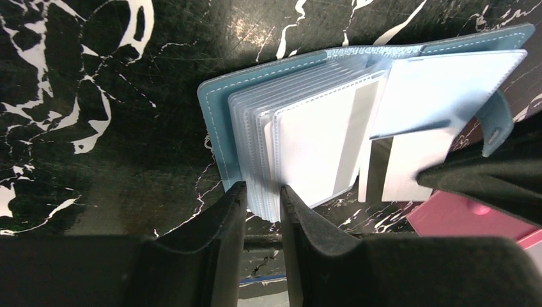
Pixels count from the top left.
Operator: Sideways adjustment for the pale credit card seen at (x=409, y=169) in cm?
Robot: The TCP must translate sideways to align with the pale credit card seen at (x=409, y=169), by 10.1 cm right.
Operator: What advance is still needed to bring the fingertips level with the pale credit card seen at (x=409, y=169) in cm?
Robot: The approach depth from the fingertips to the pale credit card seen at (x=409, y=169) is about 3.2 cm.
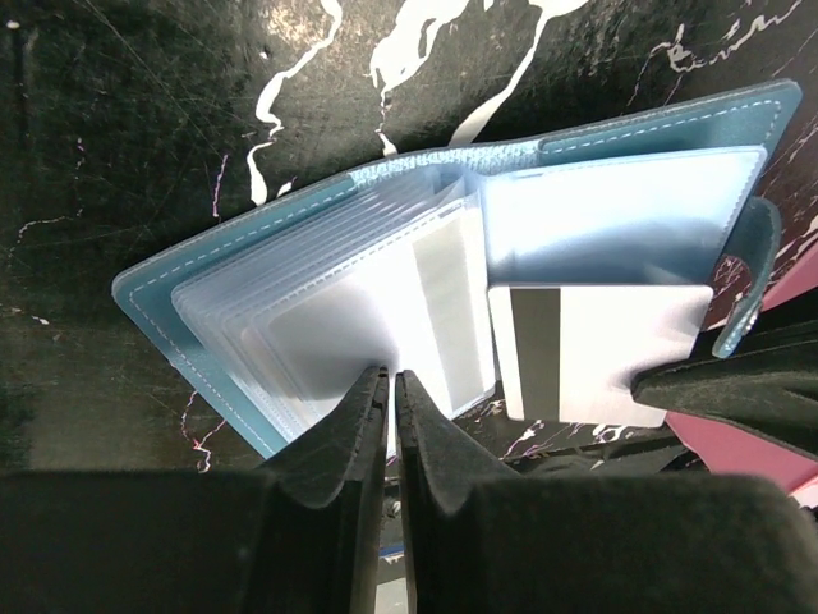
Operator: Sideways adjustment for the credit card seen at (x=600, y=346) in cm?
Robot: The TCP must translate sideways to align with the credit card seen at (x=600, y=346), by 6.1 cm right.
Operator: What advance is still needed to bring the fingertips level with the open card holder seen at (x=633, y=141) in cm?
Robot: The approach depth from the fingertips to the open card holder seen at (x=633, y=141) is about 2.4 cm.
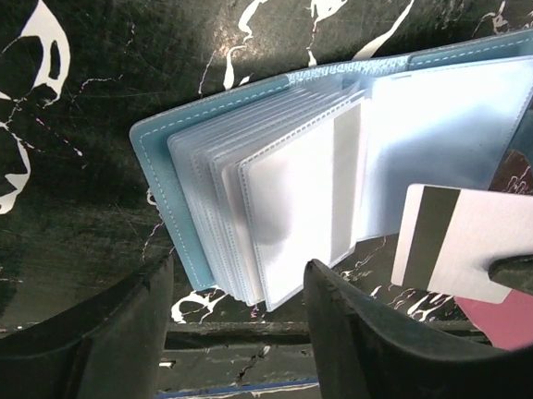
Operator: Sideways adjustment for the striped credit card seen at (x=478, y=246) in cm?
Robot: The TCP must translate sideways to align with the striped credit card seen at (x=478, y=246), by 10.4 cm right.
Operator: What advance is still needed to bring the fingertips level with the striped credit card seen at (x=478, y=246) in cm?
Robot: The approach depth from the fingertips to the striped credit card seen at (x=478, y=246) is about 1.8 cm.
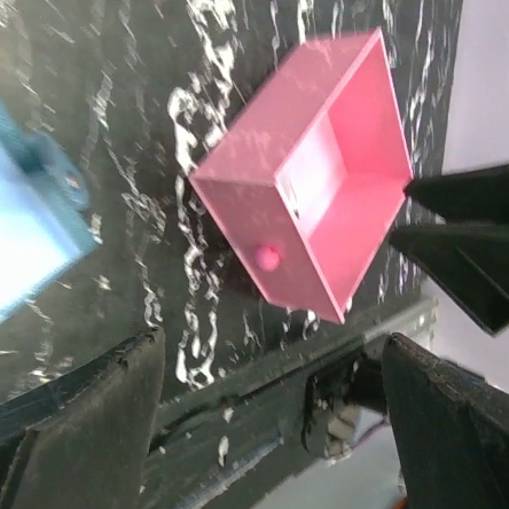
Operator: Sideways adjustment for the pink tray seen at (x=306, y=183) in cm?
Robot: The TCP must translate sideways to align with the pink tray, by 2.7 cm right.
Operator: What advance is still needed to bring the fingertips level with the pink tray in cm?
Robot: The approach depth from the fingertips to the pink tray is about 26.9 cm.
